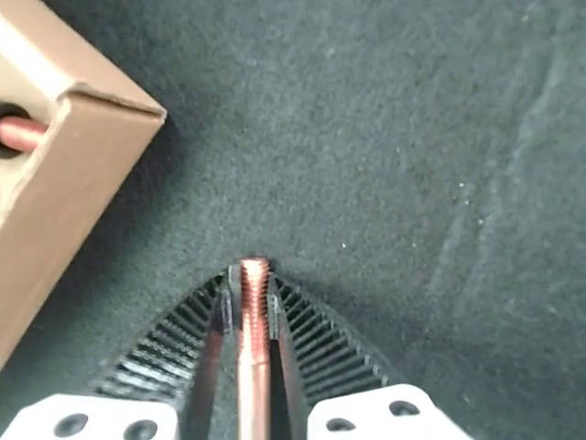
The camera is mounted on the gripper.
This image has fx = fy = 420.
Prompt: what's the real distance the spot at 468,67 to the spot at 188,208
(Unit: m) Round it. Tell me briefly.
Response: 0.09 m or so.

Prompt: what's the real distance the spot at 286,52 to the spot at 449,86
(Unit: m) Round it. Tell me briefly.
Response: 0.05 m or so.

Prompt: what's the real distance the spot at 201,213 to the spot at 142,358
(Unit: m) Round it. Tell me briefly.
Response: 0.06 m or so.

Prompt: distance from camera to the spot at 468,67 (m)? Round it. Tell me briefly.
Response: Looks like 0.11 m.

